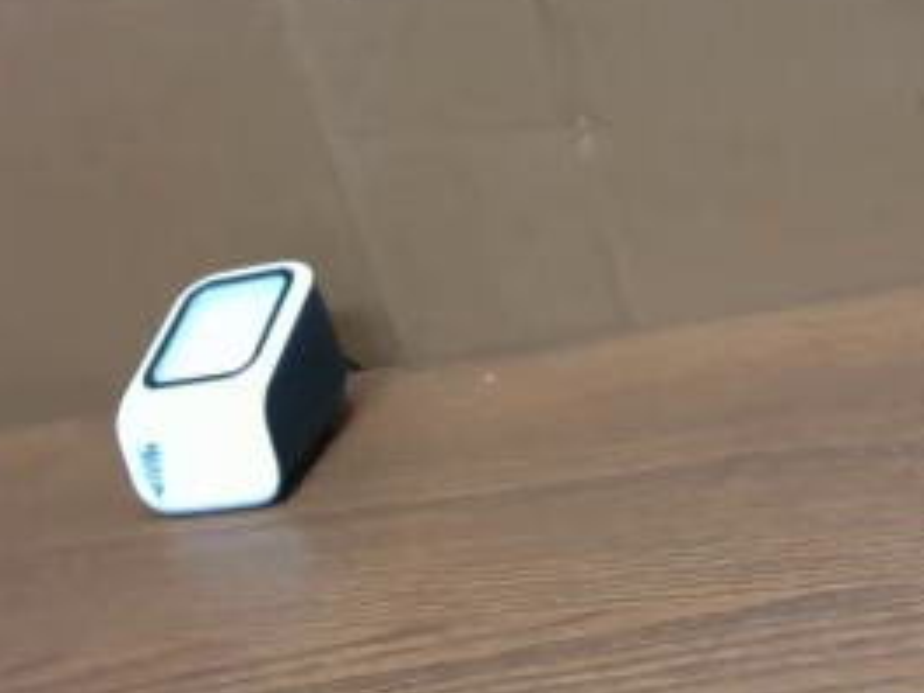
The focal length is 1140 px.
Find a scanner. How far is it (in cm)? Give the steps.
Pixel: (232, 390)
Edges: (116, 415), (352, 368)
Span in pixels = √((352 - 116)² + (415 - 368)²) = 241 px
True span ≈ 12.9 cm
Depth = focal length × true span / span in pixels = 1140 × 12.9 / 241 = 61.0 cm
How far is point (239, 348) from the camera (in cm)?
59.3
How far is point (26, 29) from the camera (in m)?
0.662
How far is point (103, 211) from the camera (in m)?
0.712
